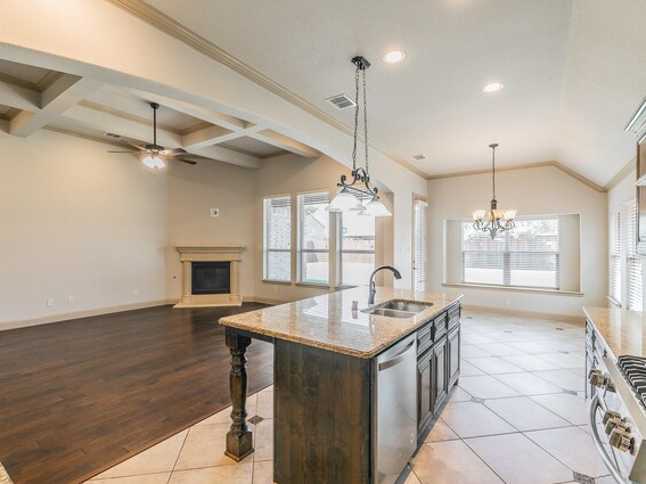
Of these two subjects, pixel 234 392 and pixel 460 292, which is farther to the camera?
pixel 460 292

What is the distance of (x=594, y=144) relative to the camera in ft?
13.5

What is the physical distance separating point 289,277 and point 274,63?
5184 millimetres

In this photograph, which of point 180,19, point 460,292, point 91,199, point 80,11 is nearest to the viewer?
point 80,11

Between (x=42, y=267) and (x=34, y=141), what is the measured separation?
7.00 feet

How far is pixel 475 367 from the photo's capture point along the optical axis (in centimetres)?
388

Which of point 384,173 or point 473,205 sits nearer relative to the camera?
point 384,173

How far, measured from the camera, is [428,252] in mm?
7296

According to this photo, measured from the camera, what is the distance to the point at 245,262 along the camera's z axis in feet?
25.7

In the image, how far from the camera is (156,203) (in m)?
7.01

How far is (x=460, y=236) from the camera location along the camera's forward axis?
7.21 meters

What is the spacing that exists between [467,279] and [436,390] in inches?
197

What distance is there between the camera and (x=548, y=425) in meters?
2.70

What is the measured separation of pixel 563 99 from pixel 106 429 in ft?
17.1

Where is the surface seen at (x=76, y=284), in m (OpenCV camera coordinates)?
(-4.55, 0.78, 5.80)

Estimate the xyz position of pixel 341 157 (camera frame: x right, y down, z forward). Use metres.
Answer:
(0.24, -1.14, 4.41)

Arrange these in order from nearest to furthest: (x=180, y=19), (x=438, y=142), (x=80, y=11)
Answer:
(x=80, y=11), (x=180, y=19), (x=438, y=142)

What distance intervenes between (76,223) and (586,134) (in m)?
7.96

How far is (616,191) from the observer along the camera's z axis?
16.4 ft

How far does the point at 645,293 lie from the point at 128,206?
8187mm

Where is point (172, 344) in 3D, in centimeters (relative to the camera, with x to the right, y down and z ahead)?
(-212, 144, 446)

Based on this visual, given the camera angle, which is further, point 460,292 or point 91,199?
point 460,292

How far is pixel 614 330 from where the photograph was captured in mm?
2270
